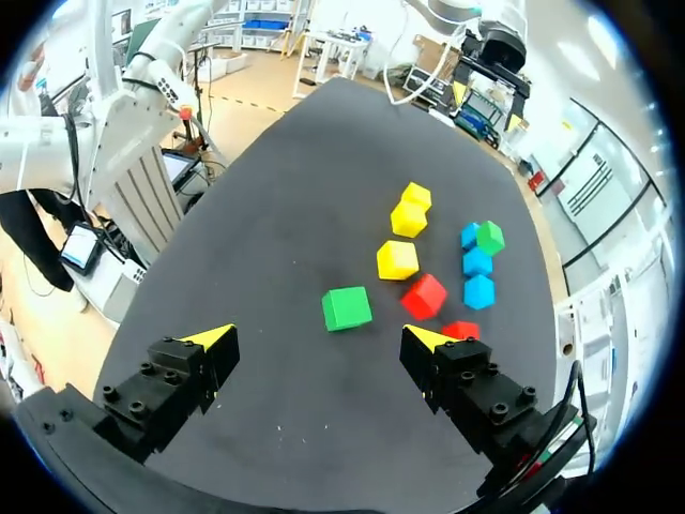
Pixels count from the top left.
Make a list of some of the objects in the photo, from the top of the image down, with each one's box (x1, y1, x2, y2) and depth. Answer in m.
1. yellow cube: [401, 182, 431, 213], 0.266 m
2. yellow cube: [391, 200, 427, 238], 0.241 m
3. green cube: [476, 221, 505, 257], 0.233 m
4. blue cube: [461, 223, 480, 252], 0.277 m
5. yellow cube: [377, 241, 420, 281], 0.206 m
6. blue cube: [462, 246, 492, 277], 0.248 m
7. red cube: [401, 274, 447, 321], 0.194 m
8. blue cube: [465, 275, 496, 311], 0.217 m
9. green cube: [322, 286, 372, 332], 0.169 m
10. red cube: [442, 321, 481, 341], 0.187 m

